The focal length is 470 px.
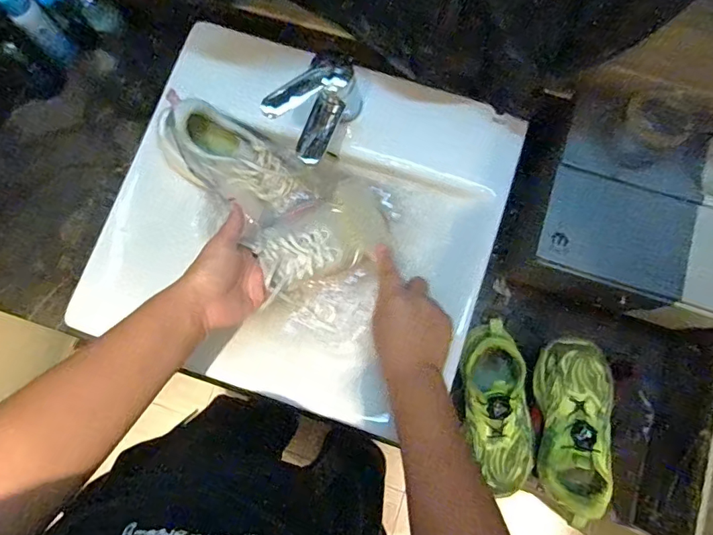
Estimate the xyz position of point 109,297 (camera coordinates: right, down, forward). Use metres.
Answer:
(-0.303, 0.037, 0.570)

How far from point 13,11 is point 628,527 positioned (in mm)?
1065

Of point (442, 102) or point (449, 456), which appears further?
point (442, 102)

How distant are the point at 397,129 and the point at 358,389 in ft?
1.065

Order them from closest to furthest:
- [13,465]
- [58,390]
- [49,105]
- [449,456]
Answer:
[13,465]
[58,390]
[449,456]
[49,105]

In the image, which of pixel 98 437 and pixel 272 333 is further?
pixel 272 333

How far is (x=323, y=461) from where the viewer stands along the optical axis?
0.543 m

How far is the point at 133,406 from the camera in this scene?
380 mm

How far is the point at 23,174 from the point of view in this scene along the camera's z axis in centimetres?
70.4

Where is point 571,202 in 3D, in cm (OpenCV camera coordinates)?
(25.3, -7.6, 54.8)

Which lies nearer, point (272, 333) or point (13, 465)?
point (13, 465)

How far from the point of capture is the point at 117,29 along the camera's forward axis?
2.226ft

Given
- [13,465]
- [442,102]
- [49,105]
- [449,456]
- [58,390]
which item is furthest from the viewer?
[49,105]

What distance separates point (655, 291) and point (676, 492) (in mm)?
246

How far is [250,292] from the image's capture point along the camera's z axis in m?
0.497

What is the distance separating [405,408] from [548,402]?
22.4 cm

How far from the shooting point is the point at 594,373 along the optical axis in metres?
0.558

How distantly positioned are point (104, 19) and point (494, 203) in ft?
1.979

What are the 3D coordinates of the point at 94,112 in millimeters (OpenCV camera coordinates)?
(-403, -238, 715)

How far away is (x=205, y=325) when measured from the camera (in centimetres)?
43.9

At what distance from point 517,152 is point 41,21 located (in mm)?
680

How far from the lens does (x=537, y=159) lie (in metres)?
0.629

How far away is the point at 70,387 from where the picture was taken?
35.6 centimetres
